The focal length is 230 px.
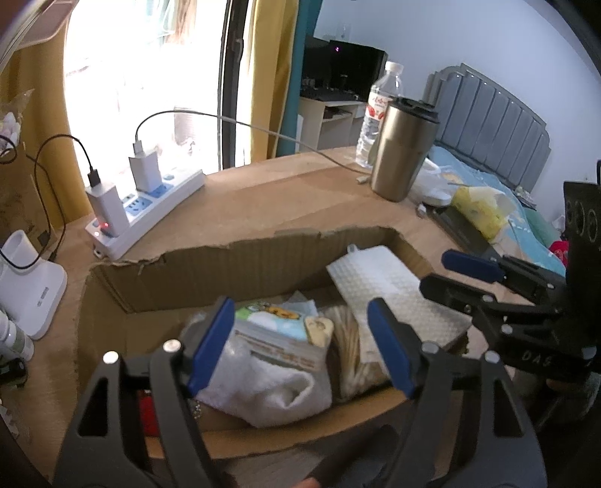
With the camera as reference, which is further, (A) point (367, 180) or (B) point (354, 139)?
(B) point (354, 139)

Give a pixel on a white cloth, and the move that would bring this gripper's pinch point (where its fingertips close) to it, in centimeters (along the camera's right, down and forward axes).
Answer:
(263, 387), offset (-1.9, 4.3, -2.5)

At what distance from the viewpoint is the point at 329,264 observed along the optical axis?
200 millimetres

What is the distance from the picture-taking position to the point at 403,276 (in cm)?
16.1

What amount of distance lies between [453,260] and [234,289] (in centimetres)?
18.8

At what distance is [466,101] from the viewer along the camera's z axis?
4.249 feet

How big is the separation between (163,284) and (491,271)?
26.4cm

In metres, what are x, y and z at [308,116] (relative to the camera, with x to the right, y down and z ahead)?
(0.050, -0.661, 1.080)

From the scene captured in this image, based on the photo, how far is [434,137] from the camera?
0.917 feet

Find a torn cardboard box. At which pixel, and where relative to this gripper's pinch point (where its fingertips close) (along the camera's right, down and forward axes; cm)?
(233,263), offset (-4.7, -2.0, 3.3)

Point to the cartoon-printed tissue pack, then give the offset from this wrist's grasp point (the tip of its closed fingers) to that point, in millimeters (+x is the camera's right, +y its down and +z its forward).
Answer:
[282, 323], offset (-10, 17, 10)

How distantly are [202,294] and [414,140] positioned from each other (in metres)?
0.327

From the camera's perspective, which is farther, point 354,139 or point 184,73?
point 354,139

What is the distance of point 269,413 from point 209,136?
1649mm

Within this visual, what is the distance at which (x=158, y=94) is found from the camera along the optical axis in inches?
41.74

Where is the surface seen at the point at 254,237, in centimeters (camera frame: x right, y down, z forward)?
(-5.2, -0.6, 26.6)

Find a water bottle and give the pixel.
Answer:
(379,116)

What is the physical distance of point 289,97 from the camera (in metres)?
0.874

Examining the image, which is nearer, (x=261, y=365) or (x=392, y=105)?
(x=261, y=365)

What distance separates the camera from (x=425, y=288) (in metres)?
0.135

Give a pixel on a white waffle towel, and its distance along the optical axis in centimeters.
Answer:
[391, 289], 15.3 centimeters

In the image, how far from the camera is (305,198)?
334mm
